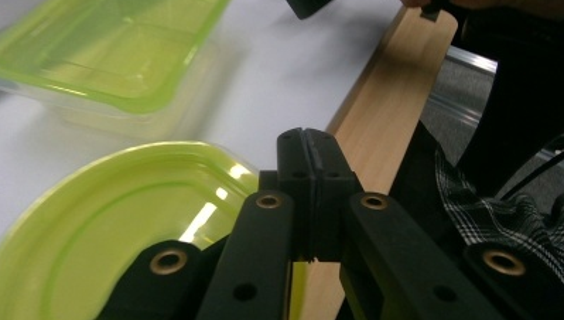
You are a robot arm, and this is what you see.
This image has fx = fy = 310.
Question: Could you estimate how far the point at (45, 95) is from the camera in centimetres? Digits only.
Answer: 16.7

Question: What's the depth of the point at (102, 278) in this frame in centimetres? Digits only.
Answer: 14.2

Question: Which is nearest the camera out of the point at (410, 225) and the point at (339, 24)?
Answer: point at (410, 225)

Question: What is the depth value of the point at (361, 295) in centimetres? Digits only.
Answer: 7.3

